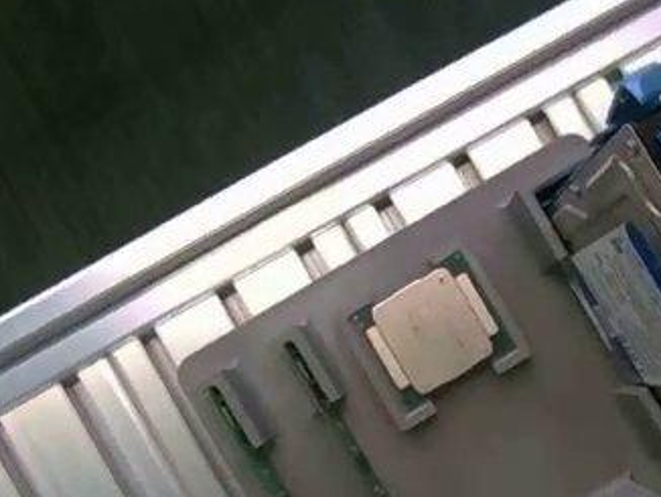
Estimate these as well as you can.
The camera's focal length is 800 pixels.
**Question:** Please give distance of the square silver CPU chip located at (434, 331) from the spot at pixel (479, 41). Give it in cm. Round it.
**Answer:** About 100 cm apart.

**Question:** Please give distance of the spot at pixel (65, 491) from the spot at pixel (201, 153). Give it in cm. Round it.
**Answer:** About 93 cm apart.

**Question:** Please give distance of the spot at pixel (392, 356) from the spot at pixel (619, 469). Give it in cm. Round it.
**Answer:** About 11 cm apart.

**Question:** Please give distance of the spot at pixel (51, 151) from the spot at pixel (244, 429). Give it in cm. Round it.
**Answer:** About 105 cm apart.

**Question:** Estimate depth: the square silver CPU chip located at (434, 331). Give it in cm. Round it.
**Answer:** Maybe 33 cm.

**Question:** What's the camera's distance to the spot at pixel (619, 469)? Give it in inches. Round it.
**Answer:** Estimated at 13 in.

